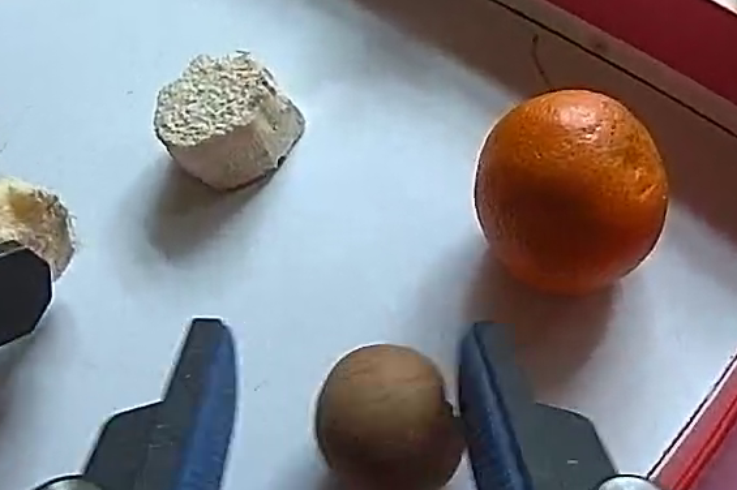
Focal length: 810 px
The orange @ (570, 185): how wide? I need it in cm. A rough figure will do. Leave out the unit.
Answer:
3
How far into the scene is the brown round fruit @ (389, 433), counting from the camera? I need it in cm. A rough figure will do. Leave out the unit.
Answer:
11
How much distance separates the camera from the orange @ (570, 185)? I need it in cm. A rough figure will do. Leave out the unit.
Answer:
12
